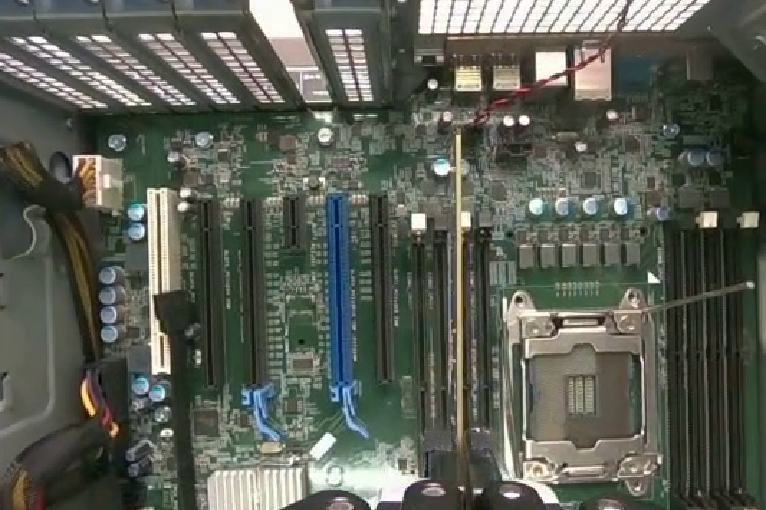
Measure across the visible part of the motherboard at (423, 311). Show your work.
Actual size: about 31.8 cm
Edge pixels: (103, 329), (752, 293)
Size in the image = sqrt((752 - 103)^2 + (329 - 293)^2) = 650 px
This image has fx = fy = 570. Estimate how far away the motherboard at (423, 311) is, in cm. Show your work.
Depth = focal length * actual size / size in the image = 570 * 31.8 / 650 = 27.9 cm
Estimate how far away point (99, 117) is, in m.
0.274
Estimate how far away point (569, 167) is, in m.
0.282
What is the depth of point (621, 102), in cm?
28.3
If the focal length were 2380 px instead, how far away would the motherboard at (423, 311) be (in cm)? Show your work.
Depth = focal length * actual size / size in the image = 2380 * 31.8 / 650 = 116.4 cm
